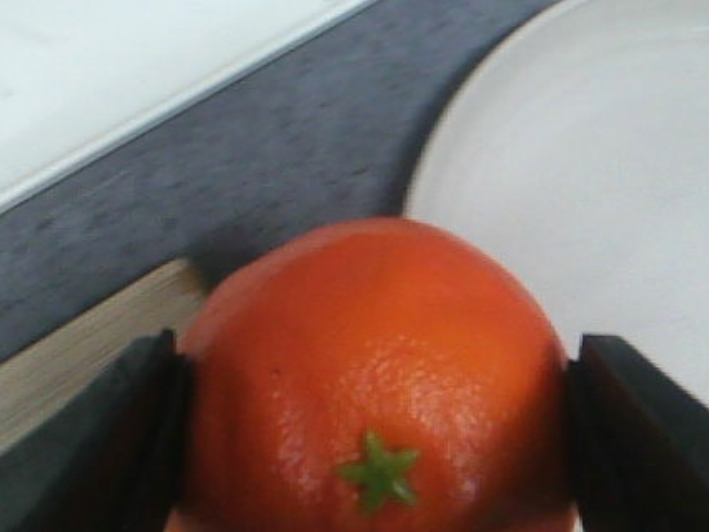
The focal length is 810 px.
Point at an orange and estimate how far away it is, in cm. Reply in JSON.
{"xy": [378, 479], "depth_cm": 9.6}
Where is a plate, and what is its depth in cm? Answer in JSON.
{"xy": [678, 152], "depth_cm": 25.7}
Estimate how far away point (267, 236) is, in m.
0.232
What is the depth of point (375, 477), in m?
0.096
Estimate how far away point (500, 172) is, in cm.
24.2
